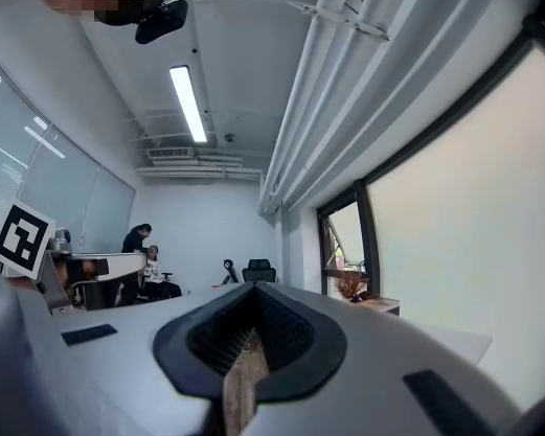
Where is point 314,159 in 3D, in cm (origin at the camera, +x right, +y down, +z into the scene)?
(42.0, -57.1, 148.9)

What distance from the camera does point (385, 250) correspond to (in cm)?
118.4

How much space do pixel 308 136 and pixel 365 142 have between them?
0.418m

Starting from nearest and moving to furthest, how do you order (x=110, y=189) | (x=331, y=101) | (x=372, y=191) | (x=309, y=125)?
(x=331, y=101) → (x=309, y=125) → (x=372, y=191) → (x=110, y=189)

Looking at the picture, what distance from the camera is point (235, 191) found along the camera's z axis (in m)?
3.261

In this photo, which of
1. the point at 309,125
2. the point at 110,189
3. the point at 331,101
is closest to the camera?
the point at 331,101

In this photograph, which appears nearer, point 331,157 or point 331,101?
point 331,101

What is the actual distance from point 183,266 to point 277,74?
3.504 meters

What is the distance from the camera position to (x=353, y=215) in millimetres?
1728

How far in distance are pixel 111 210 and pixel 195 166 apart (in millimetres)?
1783

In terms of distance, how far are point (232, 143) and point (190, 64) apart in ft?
5.361

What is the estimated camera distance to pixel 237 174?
3003 mm

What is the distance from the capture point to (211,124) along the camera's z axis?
241.4 cm

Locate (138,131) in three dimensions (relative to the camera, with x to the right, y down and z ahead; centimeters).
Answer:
(-275.0, -178.8, 232.4)

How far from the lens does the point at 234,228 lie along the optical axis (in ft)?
10.076

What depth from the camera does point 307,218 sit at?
2.233m

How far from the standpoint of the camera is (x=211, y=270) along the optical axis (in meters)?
2.806

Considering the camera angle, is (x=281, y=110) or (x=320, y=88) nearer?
(x=320, y=88)

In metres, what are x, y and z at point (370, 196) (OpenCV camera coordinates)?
(0.907, -0.190, 1.349)

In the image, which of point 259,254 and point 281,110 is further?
point 259,254

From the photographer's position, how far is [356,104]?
83.6 cm

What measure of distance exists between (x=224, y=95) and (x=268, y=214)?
229.6 centimetres

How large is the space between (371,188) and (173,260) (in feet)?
10.941
